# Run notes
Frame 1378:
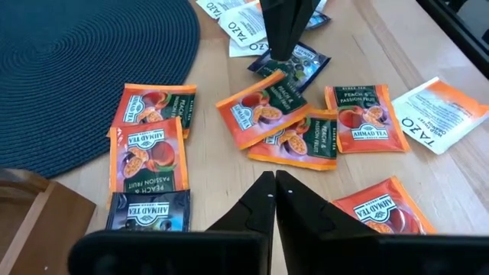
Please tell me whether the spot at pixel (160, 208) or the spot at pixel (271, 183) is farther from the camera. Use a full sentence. Of the spot at pixel (160, 208) and the spot at pixel (271, 183), the more distant from the viewpoint is the spot at pixel (160, 208).
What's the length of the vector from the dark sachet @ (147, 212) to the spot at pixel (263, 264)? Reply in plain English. Straight-line distance, the dark sachet @ (147, 212) to the spot at pixel (263, 264): 0.177 m.
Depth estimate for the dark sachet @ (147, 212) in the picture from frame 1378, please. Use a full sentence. The dark sachet @ (147, 212) in the picture from frame 1378 is at a depth of 0.191 m.
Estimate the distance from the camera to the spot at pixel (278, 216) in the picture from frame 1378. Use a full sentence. The spot at pixel (278, 216) in the picture from frame 1378 has a depth from the camera of 0.086 m.
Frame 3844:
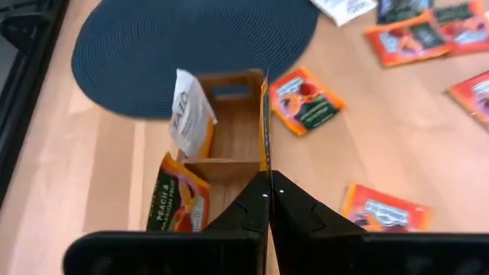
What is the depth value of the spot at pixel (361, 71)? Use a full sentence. The camera depth at the spot at pixel (361, 71) is 0.289 m.
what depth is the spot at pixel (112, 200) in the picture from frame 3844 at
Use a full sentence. The depth of the spot at pixel (112, 200) in the picture from frame 3844 is 0.255 m.
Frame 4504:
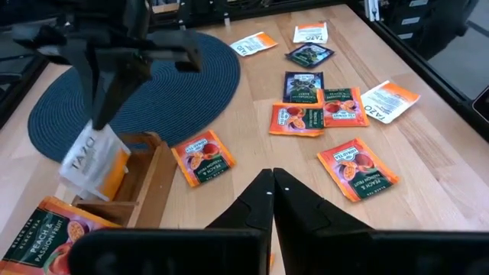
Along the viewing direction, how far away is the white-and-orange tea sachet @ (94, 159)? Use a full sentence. From where the picture was taken, the white-and-orange tea sachet @ (94, 159) is about 0.267 m away.
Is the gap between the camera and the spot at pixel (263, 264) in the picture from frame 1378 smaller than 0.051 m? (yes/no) Yes
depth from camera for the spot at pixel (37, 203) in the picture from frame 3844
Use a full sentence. In camera coordinates, the spot at pixel (37, 203) in the picture from frame 3844 has a depth of 0.265 m.
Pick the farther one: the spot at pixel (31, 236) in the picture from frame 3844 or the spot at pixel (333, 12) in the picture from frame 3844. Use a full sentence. Between the spot at pixel (31, 236) in the picture from frame 3844 and the spot at pixel (333, 12) in the picture from frame 3844, the greater distance from the camera belongs to the spot at pixel (333, 12) in the picture from frame 3844.
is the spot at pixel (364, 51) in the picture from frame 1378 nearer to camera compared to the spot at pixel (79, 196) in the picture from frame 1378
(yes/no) No
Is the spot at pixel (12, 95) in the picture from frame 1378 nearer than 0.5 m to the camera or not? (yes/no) Yes
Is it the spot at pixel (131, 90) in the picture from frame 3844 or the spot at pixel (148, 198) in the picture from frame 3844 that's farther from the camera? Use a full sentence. Between the spot at pixel (131, 90) in the picture from frame 3844 and the spot at pixel (148, 198) in the picture from frame 3844, the greater distance from the camera belongs to the spot at pixel (131, 90) in the picture from frame 3844.
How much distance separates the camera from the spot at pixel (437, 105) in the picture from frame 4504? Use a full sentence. In camera coordinates, the spot at pixel (437, 105) in the picture from frame 4504 has a depth of 0.356 m.
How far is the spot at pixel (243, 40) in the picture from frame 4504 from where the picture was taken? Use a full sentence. The distance from the camera to the spot at pixel (243, 40) in the picture from frame 4504 comes out to 0.530 m.
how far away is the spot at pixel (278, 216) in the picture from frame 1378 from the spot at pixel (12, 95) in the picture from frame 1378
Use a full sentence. The direct distance between the spot at pixel (12, 95) in the picture from frame 1378 and the spot at pixel (278, 216) in the picture from frame 1378 works out to 0.323 m.
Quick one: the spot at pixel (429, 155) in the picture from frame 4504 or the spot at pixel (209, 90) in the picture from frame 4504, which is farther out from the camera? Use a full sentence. From the camera's viewpoint, the farther of the spot at pixel (209, 90) in the picture from frame 4504 and the spot at pixel (429, 155) in the picture from frame 4504 is the spot at pixel (209, 90) in the picture from frame 4504.
